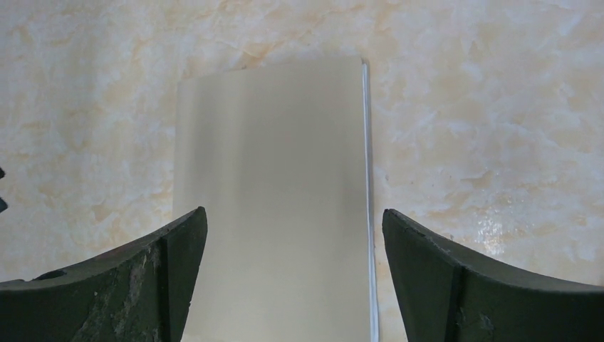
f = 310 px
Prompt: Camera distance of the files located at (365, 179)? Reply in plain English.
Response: Approximately 326 millimetres.

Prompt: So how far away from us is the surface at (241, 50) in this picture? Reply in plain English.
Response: I'd say 392 millimetres.

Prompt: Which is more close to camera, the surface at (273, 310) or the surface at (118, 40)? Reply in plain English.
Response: That would be the surface at (273, 310).

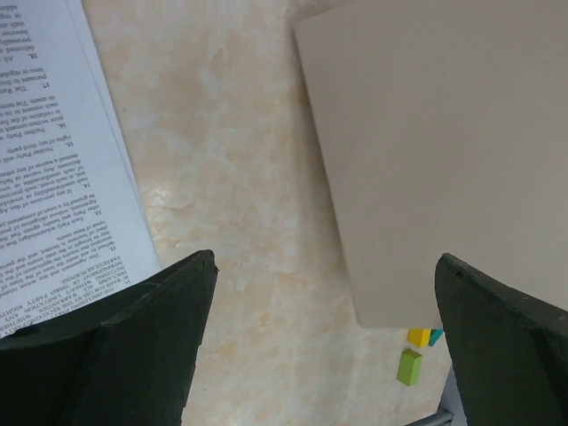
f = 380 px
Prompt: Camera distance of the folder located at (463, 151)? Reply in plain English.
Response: Approximately 302 millimetres.

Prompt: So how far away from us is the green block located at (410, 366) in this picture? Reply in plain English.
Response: I'd say 611 millimetres.

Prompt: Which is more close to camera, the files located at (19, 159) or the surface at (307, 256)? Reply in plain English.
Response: That would be the files located at (19, 159).

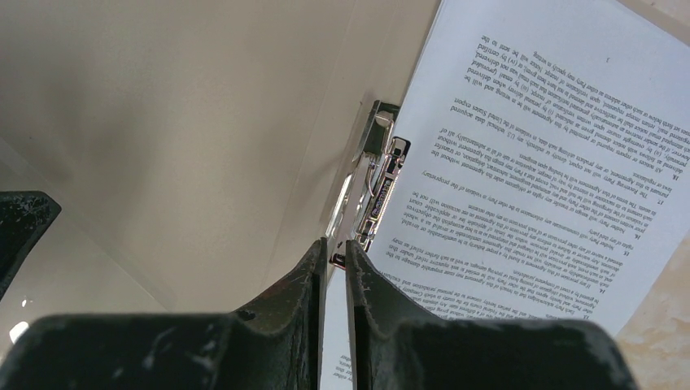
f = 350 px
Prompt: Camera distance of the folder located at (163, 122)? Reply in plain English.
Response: Approximately 179 millimetres.

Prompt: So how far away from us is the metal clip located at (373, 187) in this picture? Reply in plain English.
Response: I'd say 202 millimetres.

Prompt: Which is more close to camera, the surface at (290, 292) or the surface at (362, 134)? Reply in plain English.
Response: That would be the surface at (290, 292).

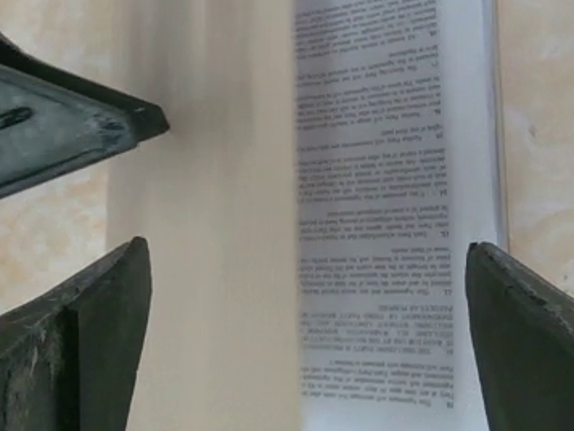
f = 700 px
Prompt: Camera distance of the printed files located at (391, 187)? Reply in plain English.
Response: Approximately 382 millimetres.

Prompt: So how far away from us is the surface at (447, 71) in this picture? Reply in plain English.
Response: I'd say 366 millimetres.

